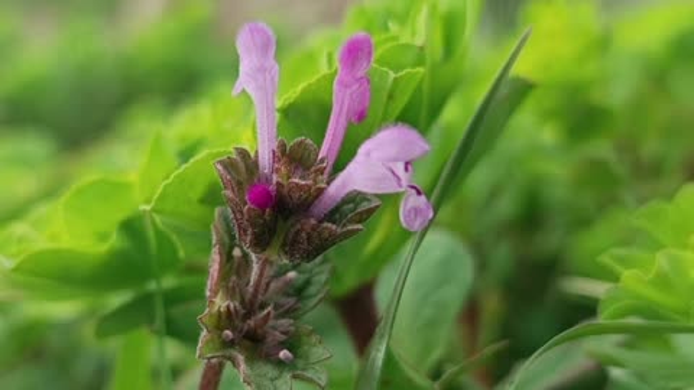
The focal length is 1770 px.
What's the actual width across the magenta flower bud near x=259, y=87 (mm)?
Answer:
around 4 mm
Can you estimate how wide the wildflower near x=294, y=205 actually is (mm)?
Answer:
around 19 mm
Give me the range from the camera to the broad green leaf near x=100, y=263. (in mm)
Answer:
around 189 mm
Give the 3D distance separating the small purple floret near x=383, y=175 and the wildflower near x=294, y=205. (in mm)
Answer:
around 8 mm
